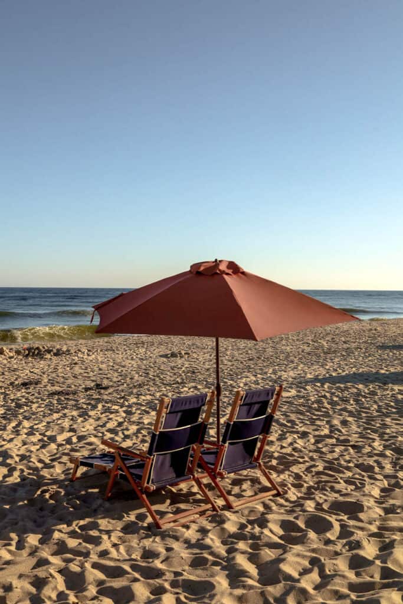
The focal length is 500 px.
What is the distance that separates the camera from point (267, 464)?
5.06 meters

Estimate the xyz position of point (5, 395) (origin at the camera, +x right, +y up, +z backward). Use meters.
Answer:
(-3.42, -1.63, -8.76)

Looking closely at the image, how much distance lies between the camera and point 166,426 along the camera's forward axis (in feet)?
12.4

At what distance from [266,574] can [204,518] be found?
3.19 ft

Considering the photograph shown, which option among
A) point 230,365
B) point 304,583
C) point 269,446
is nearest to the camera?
point 304,583

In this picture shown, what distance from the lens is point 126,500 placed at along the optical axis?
4188 millimetres

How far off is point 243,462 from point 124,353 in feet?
36.4

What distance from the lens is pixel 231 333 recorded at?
347cm

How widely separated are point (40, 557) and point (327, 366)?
924 cm

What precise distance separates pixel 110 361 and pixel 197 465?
9274mm

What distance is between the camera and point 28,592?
111 inches

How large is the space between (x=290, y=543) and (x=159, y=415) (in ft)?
4.05

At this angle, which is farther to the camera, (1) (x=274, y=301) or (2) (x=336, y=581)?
(1) (x=274, y=301)

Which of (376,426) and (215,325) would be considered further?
(376,426)

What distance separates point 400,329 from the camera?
23.8 metres

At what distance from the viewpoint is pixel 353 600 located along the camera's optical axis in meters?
2.62

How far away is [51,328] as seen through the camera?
938 inches

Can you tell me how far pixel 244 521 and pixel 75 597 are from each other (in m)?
1.44

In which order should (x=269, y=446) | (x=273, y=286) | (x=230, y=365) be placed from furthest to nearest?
(x=230, y=365) → (x=269, y=446) → (x=273, y=286)

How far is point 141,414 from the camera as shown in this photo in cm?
712

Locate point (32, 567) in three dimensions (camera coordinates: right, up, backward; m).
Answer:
(-1.05, -1.64, -3.12)

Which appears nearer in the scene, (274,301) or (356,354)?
(274,301)

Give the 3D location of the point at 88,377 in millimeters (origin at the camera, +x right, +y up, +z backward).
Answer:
(-2403, -1604, -10711)
